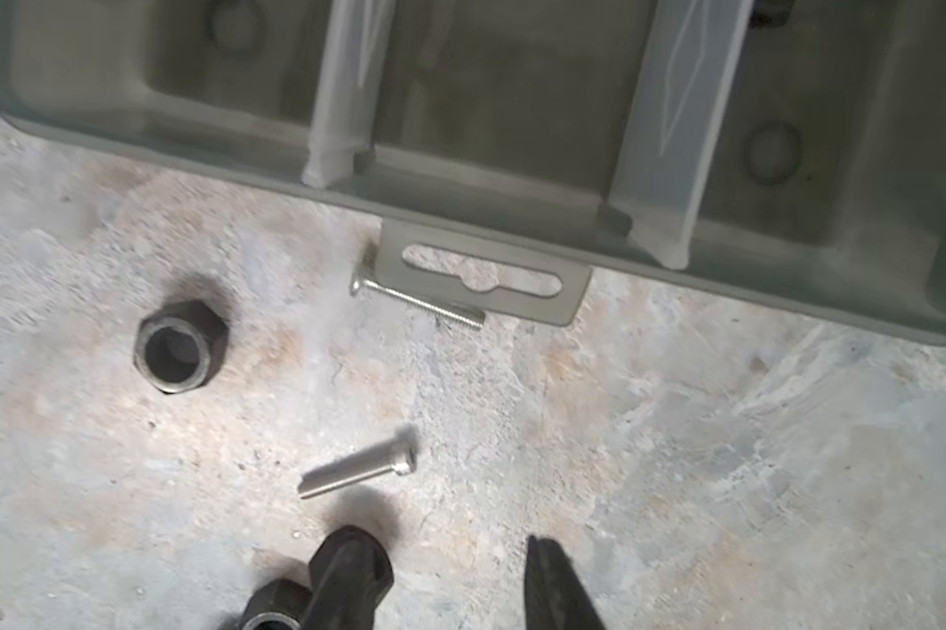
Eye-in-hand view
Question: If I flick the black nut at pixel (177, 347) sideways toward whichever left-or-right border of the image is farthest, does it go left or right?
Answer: right

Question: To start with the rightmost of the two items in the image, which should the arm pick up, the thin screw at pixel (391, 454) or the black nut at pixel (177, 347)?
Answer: the thin screw

